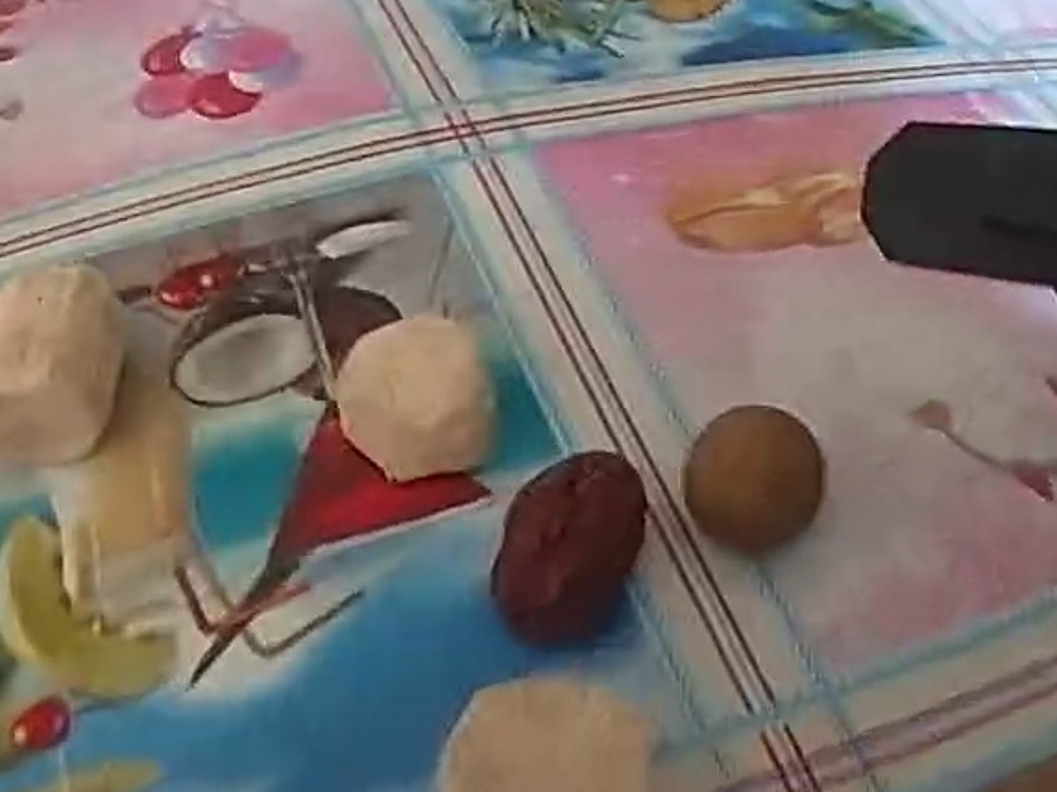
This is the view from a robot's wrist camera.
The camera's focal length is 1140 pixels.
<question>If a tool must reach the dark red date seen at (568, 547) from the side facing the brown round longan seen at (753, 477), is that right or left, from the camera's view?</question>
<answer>Right.</answer>
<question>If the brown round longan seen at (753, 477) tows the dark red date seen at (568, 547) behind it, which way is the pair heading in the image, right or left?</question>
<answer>Right.</answer>
